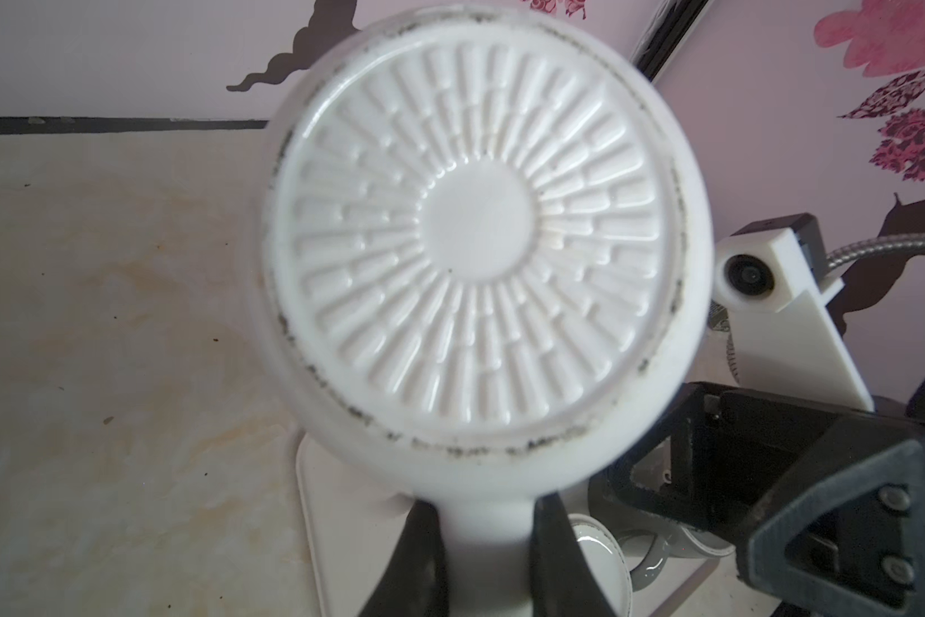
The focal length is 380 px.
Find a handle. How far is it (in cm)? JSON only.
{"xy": [492, 555], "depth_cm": 6.9}
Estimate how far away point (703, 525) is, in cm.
18.2
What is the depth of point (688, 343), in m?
0.065
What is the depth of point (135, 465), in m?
0.293
